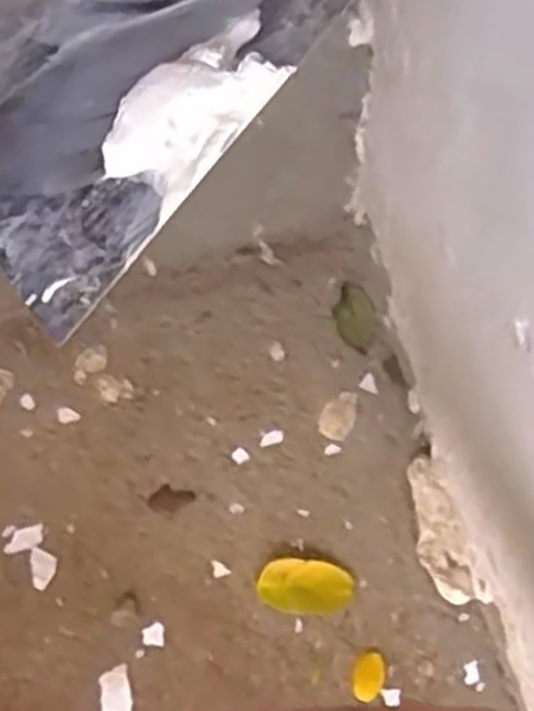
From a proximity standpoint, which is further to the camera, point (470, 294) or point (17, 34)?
point (470, 294)

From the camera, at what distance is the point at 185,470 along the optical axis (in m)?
0.617

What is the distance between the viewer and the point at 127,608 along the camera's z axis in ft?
1.910

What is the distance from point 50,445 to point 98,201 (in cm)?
45.4

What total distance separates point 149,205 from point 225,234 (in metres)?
0.468

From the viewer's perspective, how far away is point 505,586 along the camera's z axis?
0.536 meters

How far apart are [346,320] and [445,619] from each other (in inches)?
8.04

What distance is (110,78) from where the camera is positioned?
8.17 inches

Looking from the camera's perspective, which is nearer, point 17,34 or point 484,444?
point 17,34

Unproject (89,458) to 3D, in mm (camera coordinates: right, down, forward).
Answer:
(-116, 67, 627)

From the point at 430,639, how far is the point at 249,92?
1.464ft

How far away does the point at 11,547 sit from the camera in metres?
0.600

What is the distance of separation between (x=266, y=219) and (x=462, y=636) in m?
0.301

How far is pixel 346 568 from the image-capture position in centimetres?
58.6

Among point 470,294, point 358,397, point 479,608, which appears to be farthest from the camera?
point 358,397

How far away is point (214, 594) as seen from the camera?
585 millimetres

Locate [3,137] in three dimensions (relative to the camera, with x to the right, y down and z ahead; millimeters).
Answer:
(-60, -50, 216)

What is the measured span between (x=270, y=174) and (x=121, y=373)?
16.8 cm

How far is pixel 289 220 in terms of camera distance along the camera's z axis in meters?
0.664

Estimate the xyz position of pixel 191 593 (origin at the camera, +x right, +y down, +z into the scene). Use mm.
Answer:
(-46, 145, 586)

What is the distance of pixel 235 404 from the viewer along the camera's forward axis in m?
0.634

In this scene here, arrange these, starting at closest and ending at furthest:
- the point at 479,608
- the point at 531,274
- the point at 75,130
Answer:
the point at 75,130, the point at 531,274, the point at 479,608

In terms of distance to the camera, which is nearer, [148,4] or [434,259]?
[148,4]
